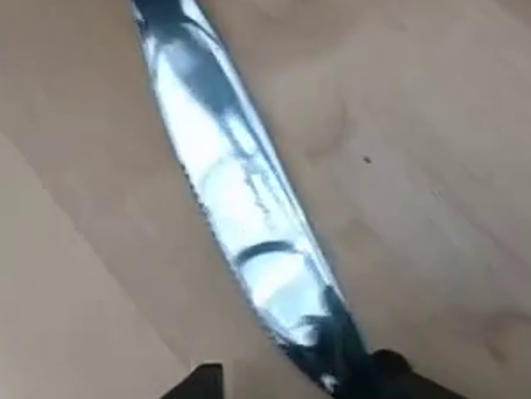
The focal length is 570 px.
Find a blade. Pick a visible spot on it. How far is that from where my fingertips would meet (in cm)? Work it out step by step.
Where the fingertips would meet: pixel (304, 380), depth ≈ 10.9 cm
Blade: pixel (217, 133), depth ≈ 9.2 cm
Ahead = object depth − fingertip depth = 9.2 − 10.9 = -1.7 cm
Right of the fingertips ≈ -1.6 cm
Down from the fingertips ≈ -4.3 cm
Total distance = √(ahead² + right² + down²) = √((-1.7)² + (-1.6)² + (-4.3)²) = 4.9 cm
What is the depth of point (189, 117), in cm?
9.3
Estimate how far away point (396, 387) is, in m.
0.088
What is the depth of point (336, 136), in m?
0.088
